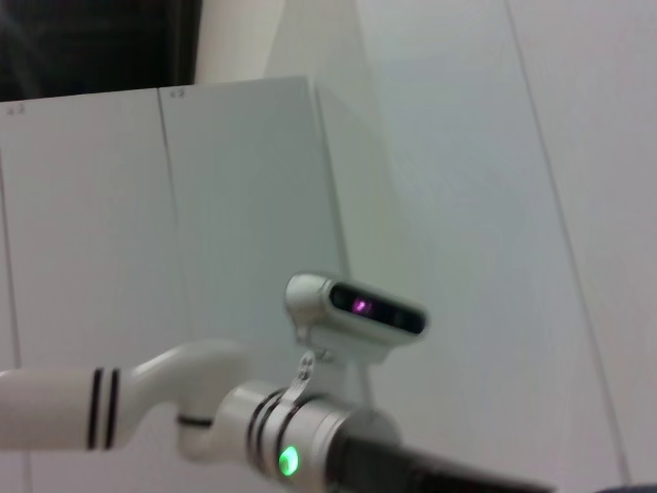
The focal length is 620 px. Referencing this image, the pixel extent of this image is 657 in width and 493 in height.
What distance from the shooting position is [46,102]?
143.3cm

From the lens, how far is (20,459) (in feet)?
4.21

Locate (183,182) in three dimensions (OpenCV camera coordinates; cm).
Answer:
(-34.9, -15.2, 143.0)

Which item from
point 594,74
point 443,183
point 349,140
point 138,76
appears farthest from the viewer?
point 138,76

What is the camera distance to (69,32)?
3885mm

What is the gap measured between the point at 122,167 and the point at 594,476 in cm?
115.1

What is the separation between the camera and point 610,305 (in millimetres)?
590

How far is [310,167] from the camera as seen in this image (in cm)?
147.2

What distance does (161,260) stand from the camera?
1.39m

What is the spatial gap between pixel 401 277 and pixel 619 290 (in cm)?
55.5

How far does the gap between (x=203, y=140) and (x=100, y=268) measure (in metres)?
0.37

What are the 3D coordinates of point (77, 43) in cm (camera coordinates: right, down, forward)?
(-164.0, -130.3, 399.3)

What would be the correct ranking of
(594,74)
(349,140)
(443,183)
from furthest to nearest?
(349,140), (443,183), (594,74)

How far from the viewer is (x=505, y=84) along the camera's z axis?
0.70 m

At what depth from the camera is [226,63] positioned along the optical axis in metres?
2.67

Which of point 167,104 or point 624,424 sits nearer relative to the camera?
point 624,424

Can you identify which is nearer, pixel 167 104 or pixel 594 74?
pixel 594 74

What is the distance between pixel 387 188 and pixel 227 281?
48.1cm

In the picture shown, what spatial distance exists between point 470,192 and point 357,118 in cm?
45.3

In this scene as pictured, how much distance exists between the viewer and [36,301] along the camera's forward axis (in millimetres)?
1344

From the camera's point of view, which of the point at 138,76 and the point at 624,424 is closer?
the point at 624,424

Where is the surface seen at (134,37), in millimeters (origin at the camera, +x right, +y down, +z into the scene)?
(-1271, -1339, 3979)

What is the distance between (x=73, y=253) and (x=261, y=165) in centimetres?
45.7
